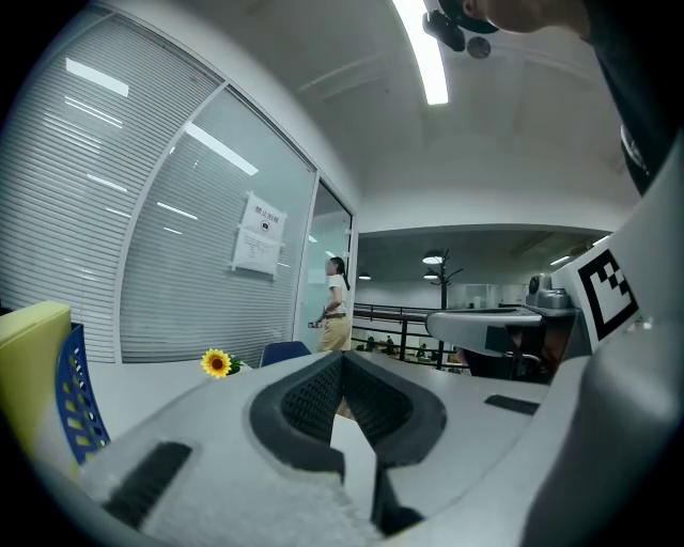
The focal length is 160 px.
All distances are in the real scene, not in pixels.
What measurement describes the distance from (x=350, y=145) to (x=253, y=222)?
2.184 metres

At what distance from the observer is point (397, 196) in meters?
2.335

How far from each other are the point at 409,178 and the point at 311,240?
200.0 cm

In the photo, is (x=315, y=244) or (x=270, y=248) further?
(x=315, y=244)

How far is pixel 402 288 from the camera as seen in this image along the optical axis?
4120 mm

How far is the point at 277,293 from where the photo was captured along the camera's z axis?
3.599ft

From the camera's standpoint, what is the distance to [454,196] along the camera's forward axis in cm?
191.2

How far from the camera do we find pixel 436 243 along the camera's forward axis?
3383 millimetres

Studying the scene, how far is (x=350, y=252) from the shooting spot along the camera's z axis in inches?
89.15

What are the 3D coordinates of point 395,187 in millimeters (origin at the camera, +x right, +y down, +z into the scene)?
(857, -1387, 2375)

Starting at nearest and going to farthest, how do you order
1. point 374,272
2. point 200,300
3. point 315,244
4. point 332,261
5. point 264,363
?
point 200,300 < point 264,363 < point 315,244 < point 332,261 < point 374,272

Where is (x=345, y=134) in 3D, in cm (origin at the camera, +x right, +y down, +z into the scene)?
(3.8, -201.2, 191.3)

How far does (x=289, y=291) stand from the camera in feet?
3.934

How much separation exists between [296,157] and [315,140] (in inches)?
20.41

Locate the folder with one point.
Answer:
(32, 359)

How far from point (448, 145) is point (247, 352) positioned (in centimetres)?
379.1

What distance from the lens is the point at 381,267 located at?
173.30 inches

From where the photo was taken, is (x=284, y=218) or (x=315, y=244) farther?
(x=315, y=244)

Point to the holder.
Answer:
(80, 397)
